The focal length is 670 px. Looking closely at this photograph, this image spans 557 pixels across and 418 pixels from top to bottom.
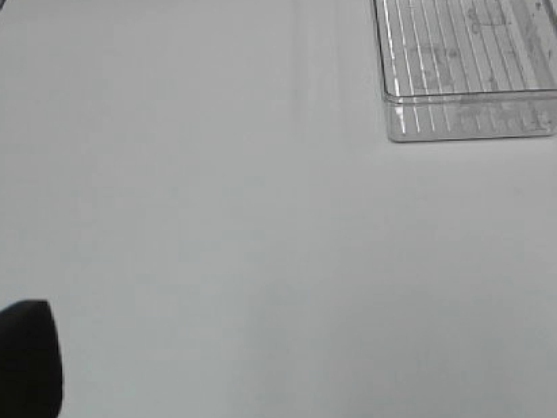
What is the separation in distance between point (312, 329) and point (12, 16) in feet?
1.297

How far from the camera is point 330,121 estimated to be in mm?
490

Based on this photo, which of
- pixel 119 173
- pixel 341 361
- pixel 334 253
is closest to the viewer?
pixel 341 361

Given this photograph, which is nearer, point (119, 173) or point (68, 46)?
point (119, 173)

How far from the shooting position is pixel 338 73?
52.0 cm

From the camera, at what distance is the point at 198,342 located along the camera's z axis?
39.2 centimetres

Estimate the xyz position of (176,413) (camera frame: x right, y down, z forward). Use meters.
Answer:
(-0.054, 0.108, 0.370)

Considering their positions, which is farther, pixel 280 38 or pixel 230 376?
pixel 280 38

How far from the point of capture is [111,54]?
0.551 meters

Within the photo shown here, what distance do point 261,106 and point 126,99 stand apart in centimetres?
10.4

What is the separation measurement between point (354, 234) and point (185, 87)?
190 millimetres

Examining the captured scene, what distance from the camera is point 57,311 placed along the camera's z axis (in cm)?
41.3

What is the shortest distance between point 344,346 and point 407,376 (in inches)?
1.52

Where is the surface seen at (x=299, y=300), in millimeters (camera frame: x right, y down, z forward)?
(13, 55, 403)

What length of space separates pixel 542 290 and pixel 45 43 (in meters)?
0.432

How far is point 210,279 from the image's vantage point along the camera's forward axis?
417 millimetres

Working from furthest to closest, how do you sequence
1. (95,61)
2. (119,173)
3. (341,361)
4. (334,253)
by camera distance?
(95,61) → (119,173) → (334,253) → (341,361)

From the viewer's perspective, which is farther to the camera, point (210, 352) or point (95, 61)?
point (95, 61)

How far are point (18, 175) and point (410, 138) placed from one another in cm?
27.6

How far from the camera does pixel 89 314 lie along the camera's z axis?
410 millimetres

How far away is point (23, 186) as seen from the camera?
47.3 cm

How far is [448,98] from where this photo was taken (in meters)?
0.436

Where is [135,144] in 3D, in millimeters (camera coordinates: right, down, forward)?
(-103, -47, 489)
